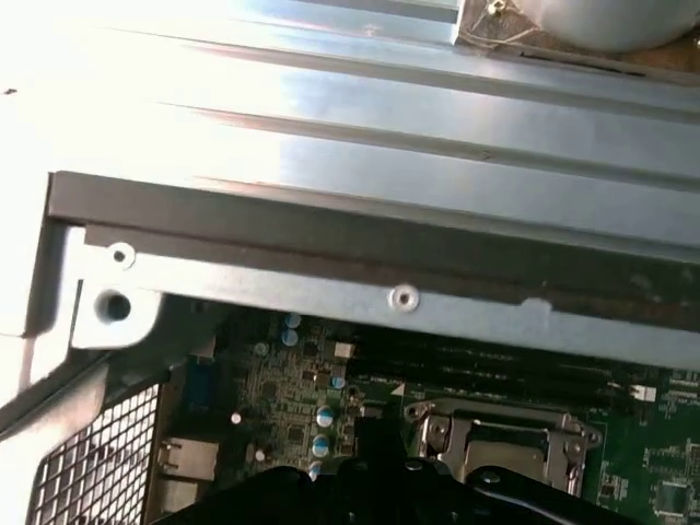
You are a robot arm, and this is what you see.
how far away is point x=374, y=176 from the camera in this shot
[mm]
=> 248
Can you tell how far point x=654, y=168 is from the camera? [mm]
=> 250
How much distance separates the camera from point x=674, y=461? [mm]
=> 222
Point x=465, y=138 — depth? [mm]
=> 250
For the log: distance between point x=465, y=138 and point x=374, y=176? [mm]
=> 57
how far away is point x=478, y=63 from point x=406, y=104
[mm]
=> 49
